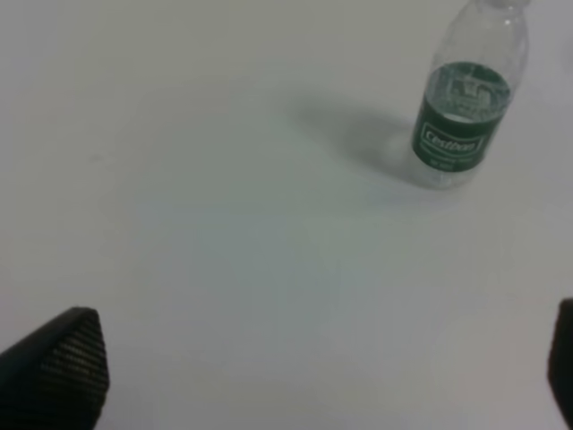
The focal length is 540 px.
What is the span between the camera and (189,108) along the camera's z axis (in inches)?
18.78

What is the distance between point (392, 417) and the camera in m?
0.320

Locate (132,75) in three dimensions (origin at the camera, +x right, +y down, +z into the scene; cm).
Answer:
(-14.7, -13.1, 50.2)

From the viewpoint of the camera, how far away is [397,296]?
36.9 cm

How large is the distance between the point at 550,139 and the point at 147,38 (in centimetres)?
38.3

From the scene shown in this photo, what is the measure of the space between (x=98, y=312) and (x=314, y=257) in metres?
0.149

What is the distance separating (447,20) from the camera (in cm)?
56.8

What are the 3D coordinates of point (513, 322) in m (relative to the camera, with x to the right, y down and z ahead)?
(0.146, 0.069, 0.360)

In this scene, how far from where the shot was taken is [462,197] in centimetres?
42.3

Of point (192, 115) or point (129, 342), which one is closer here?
point (129, 342)

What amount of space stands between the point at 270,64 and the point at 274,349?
28.8 centimetres

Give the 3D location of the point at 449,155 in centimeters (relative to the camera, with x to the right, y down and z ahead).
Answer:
(11.4, -4.5, 39.2)

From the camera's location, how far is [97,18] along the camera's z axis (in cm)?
55.5

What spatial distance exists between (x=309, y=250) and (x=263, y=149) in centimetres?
10.7

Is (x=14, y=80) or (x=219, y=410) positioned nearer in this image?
(x=219, y=410)

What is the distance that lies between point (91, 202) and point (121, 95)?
122 millimetres

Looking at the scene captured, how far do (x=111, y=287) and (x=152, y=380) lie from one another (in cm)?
7.5

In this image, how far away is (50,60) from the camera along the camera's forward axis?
1.680 feet

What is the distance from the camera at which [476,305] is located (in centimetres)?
36.7

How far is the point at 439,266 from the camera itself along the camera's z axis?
0.385 meters
